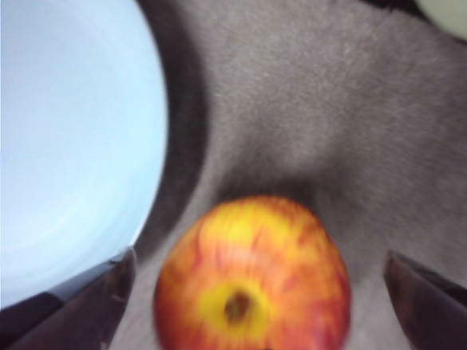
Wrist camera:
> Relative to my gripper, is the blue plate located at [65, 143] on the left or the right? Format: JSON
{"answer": "left"}
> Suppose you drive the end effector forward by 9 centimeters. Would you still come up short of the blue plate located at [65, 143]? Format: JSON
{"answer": false}
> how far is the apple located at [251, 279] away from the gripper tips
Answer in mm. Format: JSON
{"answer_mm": 23}
